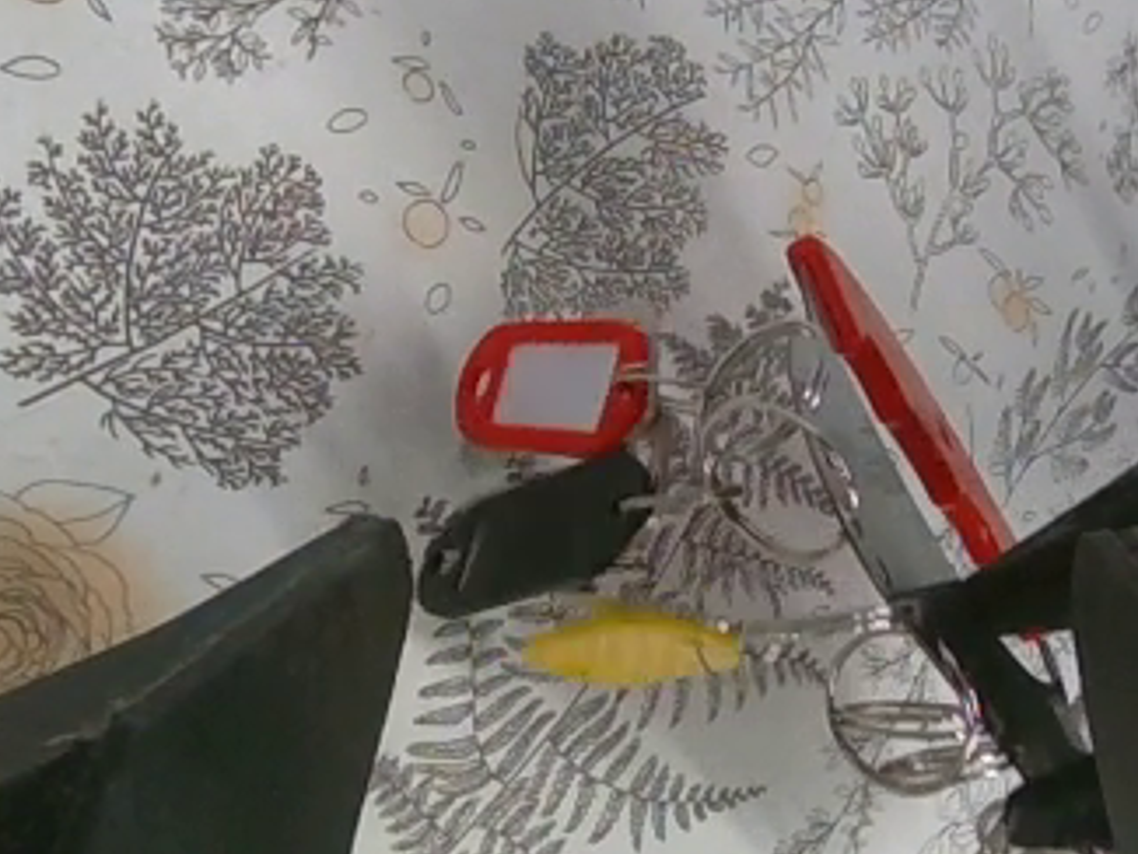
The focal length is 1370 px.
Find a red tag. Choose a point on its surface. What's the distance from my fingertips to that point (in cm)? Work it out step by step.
Where the fingertips would meet: pixel (733, 556), depth ≈ 14.9 cm
Red tag: pixel (544, 386), depth ≈ 23.2 cm
Forward = object depth - fingertip depth = 23.2 - 14.9 = 8.3 cm
Right of the fingertips ≈ -3.4 cm
Down from the fingertips ≈ -1.8 cm
Straight-line distance = √(forward² + right² + down²) = √(8.3² + (-3.4)² + (-1.8)²) = 9.1 cm
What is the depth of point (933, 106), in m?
0.352
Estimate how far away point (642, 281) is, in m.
0.281
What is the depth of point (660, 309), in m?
0.283
